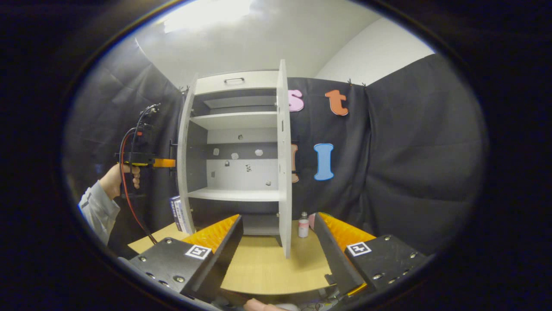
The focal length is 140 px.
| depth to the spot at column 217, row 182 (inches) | 35.9 |
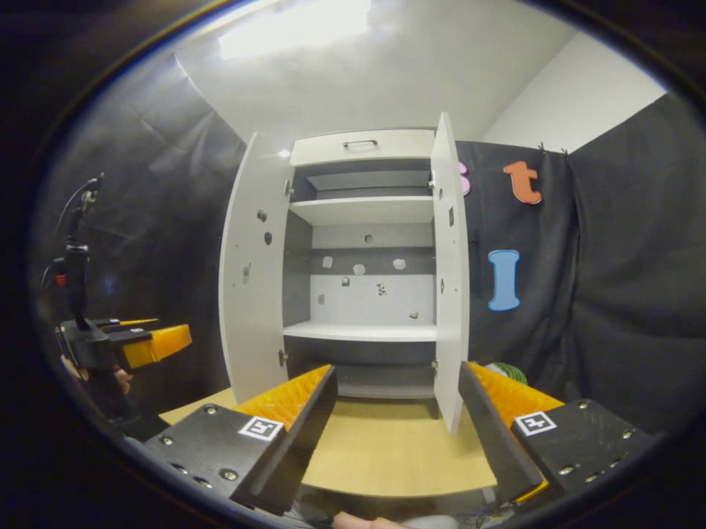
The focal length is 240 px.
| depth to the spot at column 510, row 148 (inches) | 39.6 |
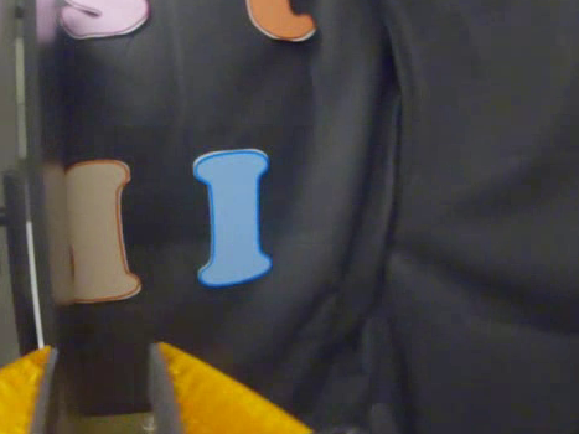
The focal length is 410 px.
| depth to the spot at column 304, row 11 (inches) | 36.7 |
